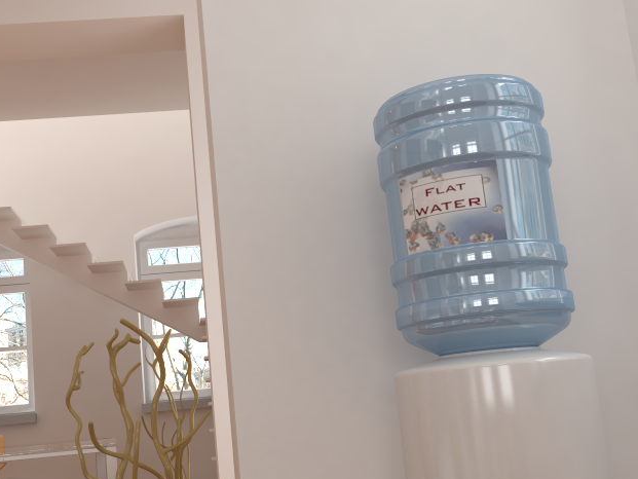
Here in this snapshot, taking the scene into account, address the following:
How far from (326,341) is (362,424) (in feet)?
0.69

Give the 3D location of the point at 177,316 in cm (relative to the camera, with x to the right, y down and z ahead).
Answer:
(-123, 66, 785)

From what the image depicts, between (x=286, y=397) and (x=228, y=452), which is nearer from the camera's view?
(x=286, y=397)

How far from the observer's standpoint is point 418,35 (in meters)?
2.40

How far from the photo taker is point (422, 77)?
2.37 m

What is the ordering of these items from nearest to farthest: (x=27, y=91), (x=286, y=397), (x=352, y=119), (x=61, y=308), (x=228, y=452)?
(x=286, y=397), (x=352, y=119), (x=228, y=452), (x=27, y=91), (x=61, y=308)

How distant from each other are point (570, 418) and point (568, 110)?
3.05ft

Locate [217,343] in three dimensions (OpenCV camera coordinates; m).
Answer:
(-0.52, 0.53, 4.60)

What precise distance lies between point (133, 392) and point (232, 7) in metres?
6.49

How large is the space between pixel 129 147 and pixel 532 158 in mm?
7239

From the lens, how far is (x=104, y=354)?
8.36m

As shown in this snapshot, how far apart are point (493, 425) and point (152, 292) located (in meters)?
6.35

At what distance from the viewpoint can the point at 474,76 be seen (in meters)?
1.92

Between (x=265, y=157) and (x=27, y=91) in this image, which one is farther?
(x=27, y=91)

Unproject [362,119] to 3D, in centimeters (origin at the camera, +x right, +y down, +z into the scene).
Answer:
(11, -30, 233)

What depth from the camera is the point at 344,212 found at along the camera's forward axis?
2.28 metres

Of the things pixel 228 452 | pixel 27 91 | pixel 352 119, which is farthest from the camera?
pixel 27 91

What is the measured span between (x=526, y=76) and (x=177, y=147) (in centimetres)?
671

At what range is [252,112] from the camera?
7.53ft

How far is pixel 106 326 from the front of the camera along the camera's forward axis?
840 centimetres

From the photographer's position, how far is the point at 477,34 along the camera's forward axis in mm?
2417

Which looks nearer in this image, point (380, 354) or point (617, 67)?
point (380, 354)

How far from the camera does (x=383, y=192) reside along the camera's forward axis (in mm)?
2300
